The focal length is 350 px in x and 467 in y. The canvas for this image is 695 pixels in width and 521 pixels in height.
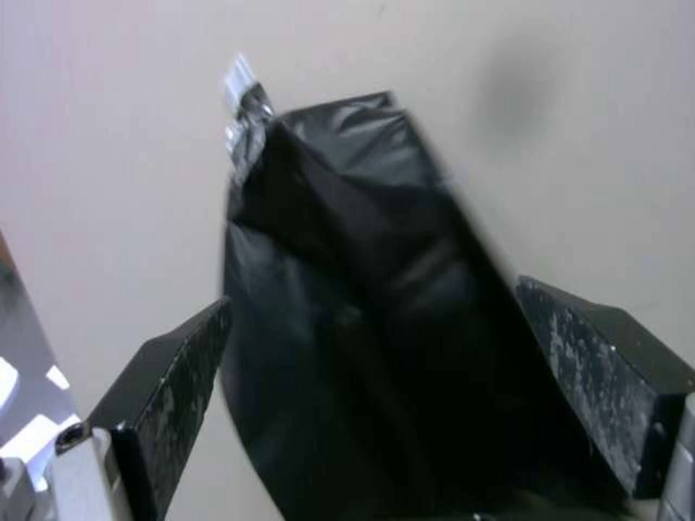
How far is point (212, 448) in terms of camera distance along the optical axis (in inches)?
20.37

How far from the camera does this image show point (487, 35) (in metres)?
0.328

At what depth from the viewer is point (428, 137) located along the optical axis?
0.356 metres

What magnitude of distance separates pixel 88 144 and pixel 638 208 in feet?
2.334

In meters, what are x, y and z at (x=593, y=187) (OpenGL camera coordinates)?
(0.221, 0.051, -0.310)

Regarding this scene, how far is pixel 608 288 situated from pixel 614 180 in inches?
2.84

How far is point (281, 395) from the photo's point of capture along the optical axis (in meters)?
0.352

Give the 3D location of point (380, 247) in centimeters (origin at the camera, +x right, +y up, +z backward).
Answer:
(3.2, 1.1, -32.6)

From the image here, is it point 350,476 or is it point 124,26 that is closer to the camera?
point 350,476

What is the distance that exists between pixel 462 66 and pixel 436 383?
8.96 inches

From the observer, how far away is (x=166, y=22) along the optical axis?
0.458 meters

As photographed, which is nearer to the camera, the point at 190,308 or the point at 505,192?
the point at 505,192

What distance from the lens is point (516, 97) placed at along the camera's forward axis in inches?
12.77

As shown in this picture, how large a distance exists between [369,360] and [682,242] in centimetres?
27.8

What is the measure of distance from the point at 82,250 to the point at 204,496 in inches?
14.49

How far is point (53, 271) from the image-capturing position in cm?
63.1

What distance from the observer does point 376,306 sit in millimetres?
333

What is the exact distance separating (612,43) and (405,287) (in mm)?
236

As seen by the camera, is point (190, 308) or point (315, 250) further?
point (190, 308)

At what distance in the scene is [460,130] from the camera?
0.345 m

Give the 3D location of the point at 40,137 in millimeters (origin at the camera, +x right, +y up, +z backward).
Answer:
(-525, 162, -600)
